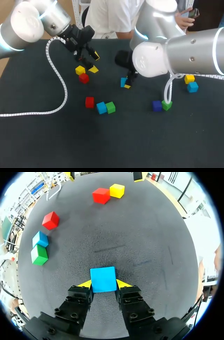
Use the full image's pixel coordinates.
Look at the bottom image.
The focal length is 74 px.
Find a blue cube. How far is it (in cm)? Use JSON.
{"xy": [103, 277], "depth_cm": 8.5}
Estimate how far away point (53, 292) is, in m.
0.10
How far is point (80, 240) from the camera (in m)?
0.13
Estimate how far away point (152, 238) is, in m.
0.12
